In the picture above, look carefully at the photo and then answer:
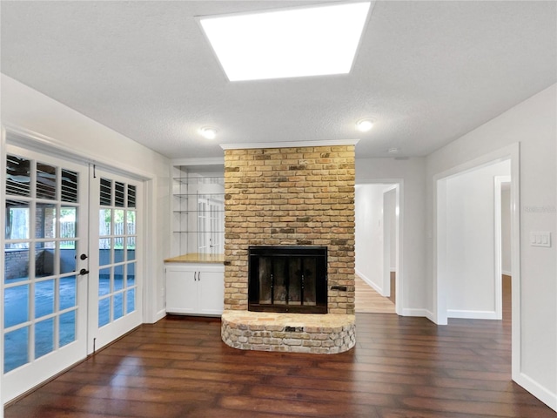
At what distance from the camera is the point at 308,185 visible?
352 centimetres

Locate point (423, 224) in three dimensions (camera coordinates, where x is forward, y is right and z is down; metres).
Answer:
(4.17, 2.16, 0.23)

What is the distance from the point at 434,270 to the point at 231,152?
321 centimetres

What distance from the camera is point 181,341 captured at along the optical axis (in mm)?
3189

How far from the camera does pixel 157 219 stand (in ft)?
12.9

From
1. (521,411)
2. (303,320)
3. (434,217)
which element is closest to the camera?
(521,411)

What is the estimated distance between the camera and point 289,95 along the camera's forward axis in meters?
2.22

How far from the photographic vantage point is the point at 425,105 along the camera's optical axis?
2.39m

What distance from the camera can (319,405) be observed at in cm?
207

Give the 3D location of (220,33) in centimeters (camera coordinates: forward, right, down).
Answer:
(155, -32, -97)

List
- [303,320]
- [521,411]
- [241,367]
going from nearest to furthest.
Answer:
1. [521,411]
2. [241,367]
3. [303,320]

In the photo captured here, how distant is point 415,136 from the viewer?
3.22m

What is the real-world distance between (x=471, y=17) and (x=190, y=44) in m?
1.47

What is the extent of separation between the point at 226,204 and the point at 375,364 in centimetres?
244

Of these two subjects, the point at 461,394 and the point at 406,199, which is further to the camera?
the point at 406,199

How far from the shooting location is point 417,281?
13.6 ft

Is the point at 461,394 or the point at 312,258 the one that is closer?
the point at 461,394

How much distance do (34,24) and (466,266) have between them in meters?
4.98

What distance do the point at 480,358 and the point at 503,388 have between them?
57 cm

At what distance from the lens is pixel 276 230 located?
3.56m

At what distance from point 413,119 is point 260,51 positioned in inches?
68.0

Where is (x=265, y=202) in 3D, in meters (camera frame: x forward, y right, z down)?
(3.59, -0.17, -0.08)

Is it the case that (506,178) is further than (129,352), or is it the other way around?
(506,178)
